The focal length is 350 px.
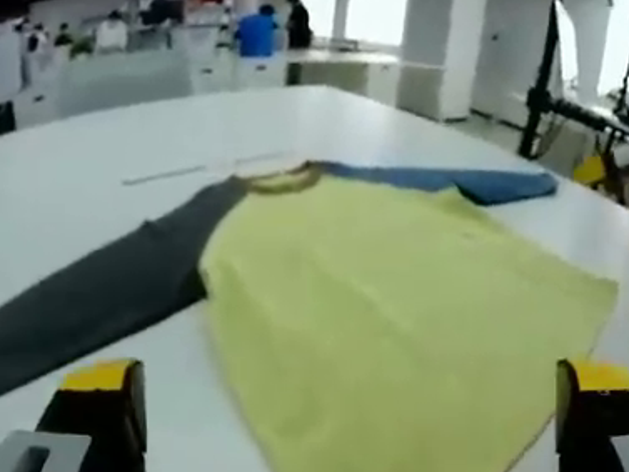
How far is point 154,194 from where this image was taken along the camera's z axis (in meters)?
0.43

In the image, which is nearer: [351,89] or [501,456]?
[501,456]

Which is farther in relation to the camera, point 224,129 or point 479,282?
point 224,129

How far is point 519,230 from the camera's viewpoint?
1.284ft

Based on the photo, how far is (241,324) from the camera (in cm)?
26.0

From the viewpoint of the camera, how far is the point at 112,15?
433.6 centimetres

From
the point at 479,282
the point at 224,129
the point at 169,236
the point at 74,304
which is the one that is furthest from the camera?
the point at 224,129

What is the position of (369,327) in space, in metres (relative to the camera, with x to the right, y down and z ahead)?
(0.041, 0.071, 0.264)

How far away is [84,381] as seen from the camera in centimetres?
8.1

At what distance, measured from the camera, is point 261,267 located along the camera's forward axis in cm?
32.0

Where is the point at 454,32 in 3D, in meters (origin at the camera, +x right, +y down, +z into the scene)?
(1.583, -2.354, 3.362)

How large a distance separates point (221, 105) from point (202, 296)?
702 millimetres

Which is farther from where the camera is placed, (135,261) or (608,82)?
(608,82)

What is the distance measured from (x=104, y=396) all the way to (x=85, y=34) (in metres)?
6.26

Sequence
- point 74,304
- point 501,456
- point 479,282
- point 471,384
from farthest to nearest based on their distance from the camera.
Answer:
point 479,282 > point 74,304 > point 471,384 > point 501,456

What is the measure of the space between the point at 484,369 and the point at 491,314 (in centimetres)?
6.4

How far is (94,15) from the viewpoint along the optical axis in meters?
4.16

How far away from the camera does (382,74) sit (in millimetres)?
2917

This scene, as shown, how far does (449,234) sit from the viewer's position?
1.237ft

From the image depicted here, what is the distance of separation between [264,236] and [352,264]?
96mm

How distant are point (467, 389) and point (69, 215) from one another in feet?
1.57

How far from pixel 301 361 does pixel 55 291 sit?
246 millimetres

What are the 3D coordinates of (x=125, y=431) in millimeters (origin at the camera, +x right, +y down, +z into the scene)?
(-48, 49, 69)
